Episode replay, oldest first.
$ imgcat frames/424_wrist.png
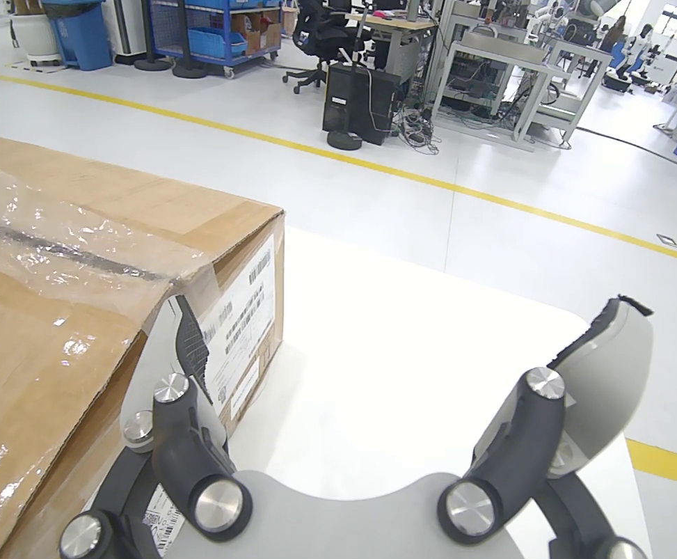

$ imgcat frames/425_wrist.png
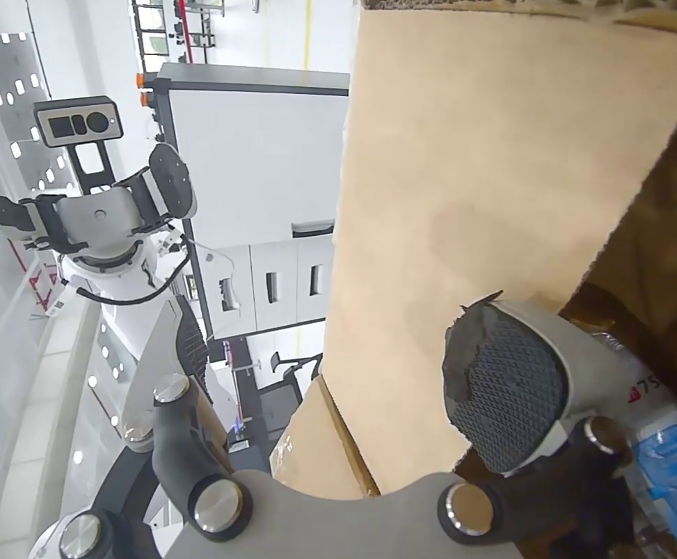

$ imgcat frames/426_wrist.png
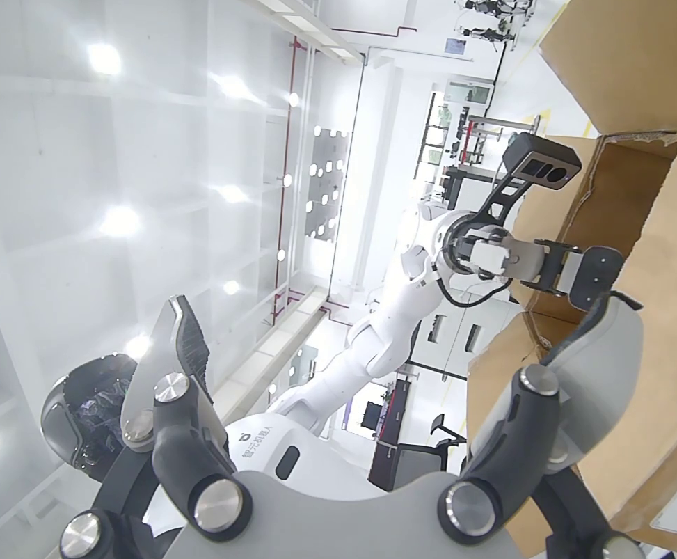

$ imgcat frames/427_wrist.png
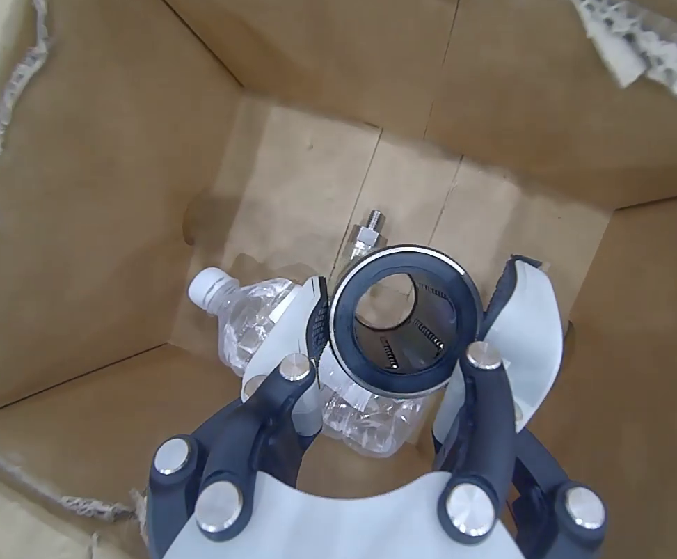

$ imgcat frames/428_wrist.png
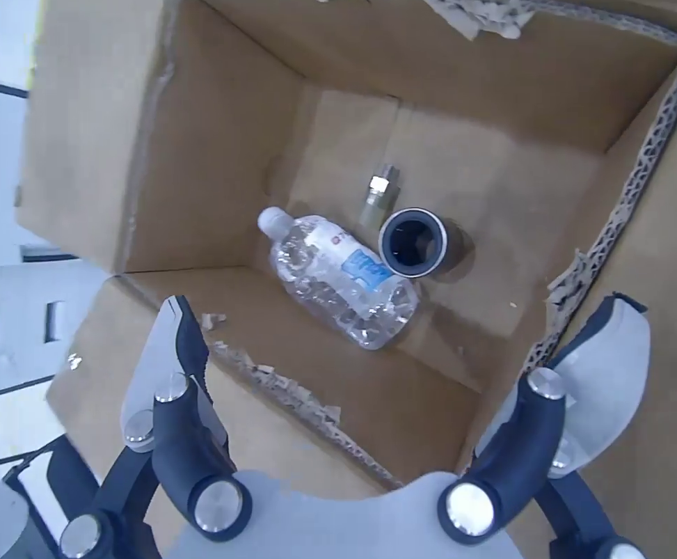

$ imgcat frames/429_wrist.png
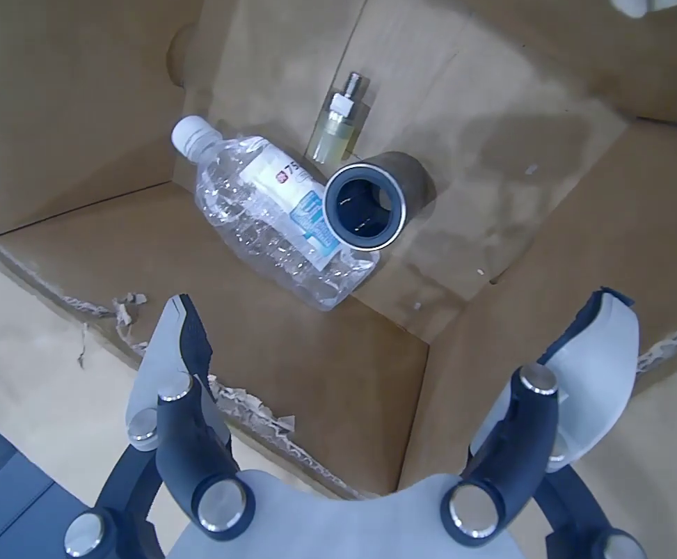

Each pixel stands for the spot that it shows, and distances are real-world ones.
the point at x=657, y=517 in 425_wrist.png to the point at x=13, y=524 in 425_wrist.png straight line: 5.2 metres
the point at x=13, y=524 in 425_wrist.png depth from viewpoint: 3.3 metres
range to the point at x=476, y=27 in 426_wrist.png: 4.4 metres
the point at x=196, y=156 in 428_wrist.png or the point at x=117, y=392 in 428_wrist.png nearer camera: the point at x=117, y=392 in 428_wrist.png
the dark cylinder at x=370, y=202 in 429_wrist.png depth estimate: 0.2 metres
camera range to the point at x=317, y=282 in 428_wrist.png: 0.3 metres
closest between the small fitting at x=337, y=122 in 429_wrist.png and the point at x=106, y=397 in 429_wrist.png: the point at x=106, y=397 in 429_wrist.png
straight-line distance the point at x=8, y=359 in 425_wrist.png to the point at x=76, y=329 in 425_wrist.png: 0.8 metres
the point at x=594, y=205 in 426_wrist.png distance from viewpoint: 0.4 metres
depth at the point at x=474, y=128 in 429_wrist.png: 0.2 metres
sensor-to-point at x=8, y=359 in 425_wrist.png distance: 4.1 metres
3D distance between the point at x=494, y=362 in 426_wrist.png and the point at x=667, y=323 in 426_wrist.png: 0.3 metres
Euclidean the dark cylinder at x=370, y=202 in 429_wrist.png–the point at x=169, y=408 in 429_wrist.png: 0.2 metres
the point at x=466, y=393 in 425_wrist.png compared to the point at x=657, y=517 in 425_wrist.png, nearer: the point at x=466, y=393 in 425_wrist.png
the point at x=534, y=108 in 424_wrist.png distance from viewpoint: 2.5 metres
